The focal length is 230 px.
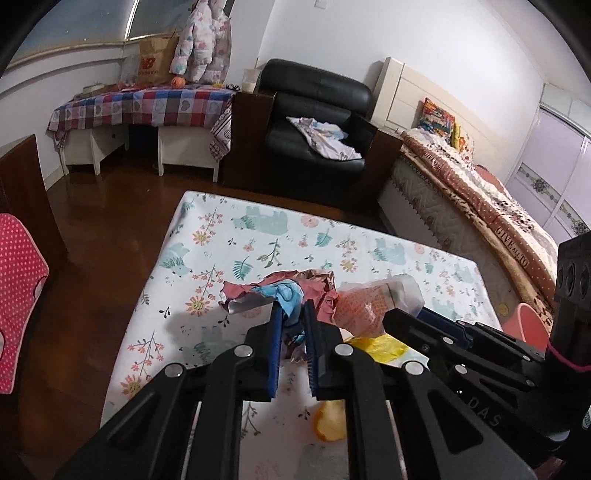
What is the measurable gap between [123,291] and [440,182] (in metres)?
1.348

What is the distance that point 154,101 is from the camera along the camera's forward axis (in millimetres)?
796

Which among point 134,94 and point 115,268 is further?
point 134,94

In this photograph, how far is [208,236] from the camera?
0.238 m

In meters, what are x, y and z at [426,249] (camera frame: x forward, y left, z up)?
(0.328, -0.215, 0.002)

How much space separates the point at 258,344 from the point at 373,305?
0.285ft

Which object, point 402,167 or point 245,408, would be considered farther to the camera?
point 402,167

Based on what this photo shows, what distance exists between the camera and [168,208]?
97.2 centimetres

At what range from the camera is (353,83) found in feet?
4.214

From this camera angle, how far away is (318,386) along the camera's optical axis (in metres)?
0.066

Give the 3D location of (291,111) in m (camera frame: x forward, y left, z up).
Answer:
(1.253, 0.017, 0.887)

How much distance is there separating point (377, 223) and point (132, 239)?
1.303m

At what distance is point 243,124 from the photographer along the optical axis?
0.946 m

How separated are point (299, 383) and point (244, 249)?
14.6 cm

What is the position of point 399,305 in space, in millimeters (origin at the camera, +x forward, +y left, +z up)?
(138, -70, -37)

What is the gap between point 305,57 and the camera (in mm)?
1209

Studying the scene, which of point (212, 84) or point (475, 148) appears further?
point (475, 148)

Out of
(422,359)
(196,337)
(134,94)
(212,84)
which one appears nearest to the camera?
(196,337)

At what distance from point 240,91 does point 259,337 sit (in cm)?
115.4

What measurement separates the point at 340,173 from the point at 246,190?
1.672 ft

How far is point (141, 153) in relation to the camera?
4.268ft

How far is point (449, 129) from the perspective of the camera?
1.367m

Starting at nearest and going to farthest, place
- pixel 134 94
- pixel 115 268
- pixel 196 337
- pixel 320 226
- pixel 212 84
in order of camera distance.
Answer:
1. pixel 196 337
2. pixel 320 226
3. pixel 115 268
4. pixel 134 94
5. pixel 212 84
